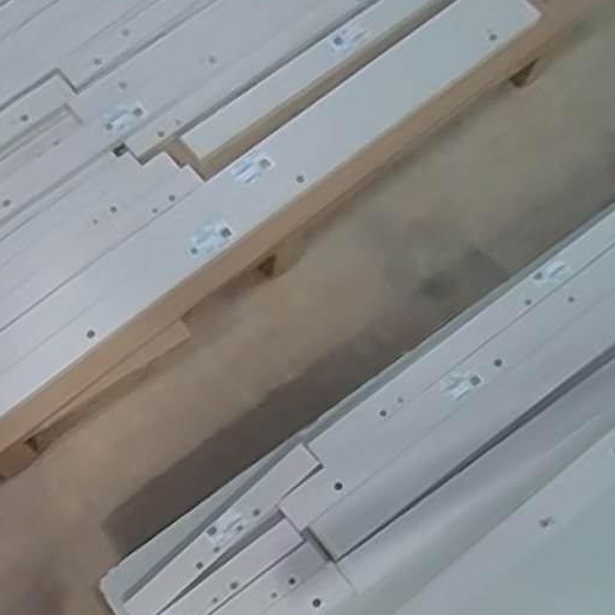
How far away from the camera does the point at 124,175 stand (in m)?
1.28

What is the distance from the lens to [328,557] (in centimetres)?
118.7

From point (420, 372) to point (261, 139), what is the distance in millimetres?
416

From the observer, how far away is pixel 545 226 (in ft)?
5.04

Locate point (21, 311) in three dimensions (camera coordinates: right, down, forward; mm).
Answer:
(-415, 5, 1216)

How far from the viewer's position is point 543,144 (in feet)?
5.19

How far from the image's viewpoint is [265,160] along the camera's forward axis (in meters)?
1.29

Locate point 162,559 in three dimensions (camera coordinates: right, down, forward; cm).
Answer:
(-20.5, 35.7, 118.2)

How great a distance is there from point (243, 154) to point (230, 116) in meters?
0.07

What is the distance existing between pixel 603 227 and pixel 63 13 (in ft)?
2.92

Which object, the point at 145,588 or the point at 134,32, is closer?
the point at 145,588

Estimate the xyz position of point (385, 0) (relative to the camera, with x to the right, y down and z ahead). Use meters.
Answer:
(0.113, -0.466, 1.391)

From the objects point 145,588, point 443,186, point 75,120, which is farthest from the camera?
point 443,186

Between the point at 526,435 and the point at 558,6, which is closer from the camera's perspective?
the point at 526,435

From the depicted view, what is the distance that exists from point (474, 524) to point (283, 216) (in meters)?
0.52

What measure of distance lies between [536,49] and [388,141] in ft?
0.91

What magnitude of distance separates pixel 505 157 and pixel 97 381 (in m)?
0.81

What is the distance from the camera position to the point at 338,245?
1488 millimetres

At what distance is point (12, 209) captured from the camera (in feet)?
4.10

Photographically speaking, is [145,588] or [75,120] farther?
[75,120]

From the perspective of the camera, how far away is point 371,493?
1222mm

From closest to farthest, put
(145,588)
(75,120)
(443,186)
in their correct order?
(145,588), (75,120), (443,186)

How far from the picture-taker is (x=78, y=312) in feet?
3.98
